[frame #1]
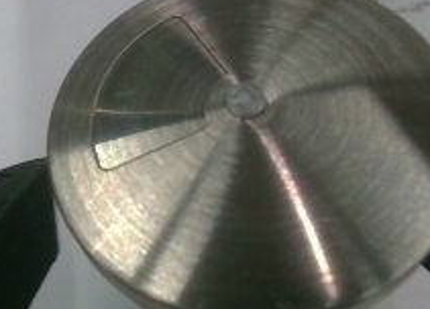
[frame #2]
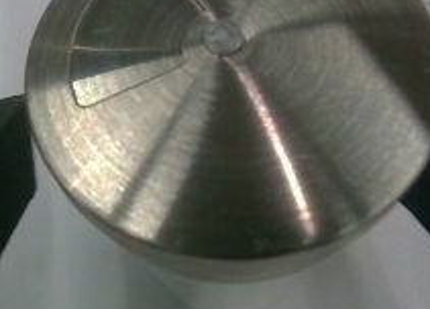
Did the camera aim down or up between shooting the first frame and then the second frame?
Down.
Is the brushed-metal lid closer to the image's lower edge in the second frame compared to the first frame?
No.
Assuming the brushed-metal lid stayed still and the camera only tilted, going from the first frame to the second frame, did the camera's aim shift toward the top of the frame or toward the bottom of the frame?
Toward the bottom of the frame.
